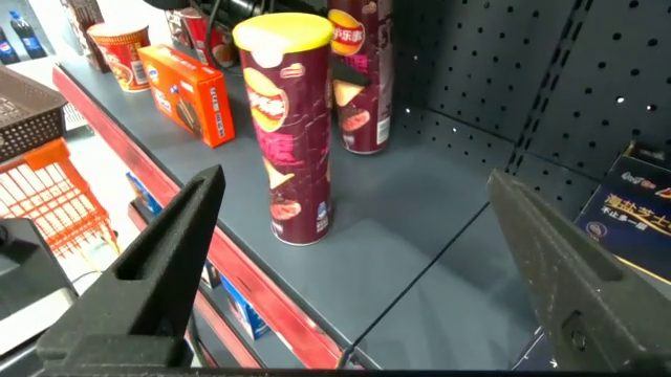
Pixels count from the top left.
Going by depth from the camera, is pixel (146, 353) the nearer one relative to pixel (181, 292)? Answer in JSON.
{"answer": true}
Identify the one closer to the camera: pixel (403, 155) or pixel (36, 125). Answer in JSON.
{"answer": "pixel (403, 155)"}
Please report the distance between the lens and pixel (352, 196). [inches] Answer in JSON.
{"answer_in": 15.8}
How far back from the lens is pixel (58, 66)? [inches] Answer in JSON.
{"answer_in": 28.7}
